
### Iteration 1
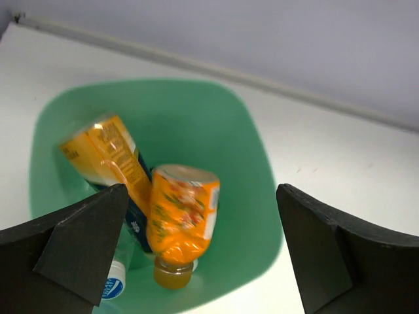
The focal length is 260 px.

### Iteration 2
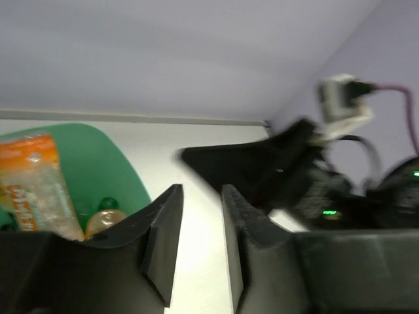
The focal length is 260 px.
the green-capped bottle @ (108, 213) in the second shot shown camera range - 382 mm
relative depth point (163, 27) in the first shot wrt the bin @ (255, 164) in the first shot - 247 mm
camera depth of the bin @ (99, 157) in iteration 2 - 412 mm
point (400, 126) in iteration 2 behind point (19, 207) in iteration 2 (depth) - 424 mm
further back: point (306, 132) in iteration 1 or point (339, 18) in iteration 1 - Point (306, 132) in iteration 1
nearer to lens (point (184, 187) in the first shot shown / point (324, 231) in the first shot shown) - Point (324, 231) in the first shot shown
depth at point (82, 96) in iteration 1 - 244 mm
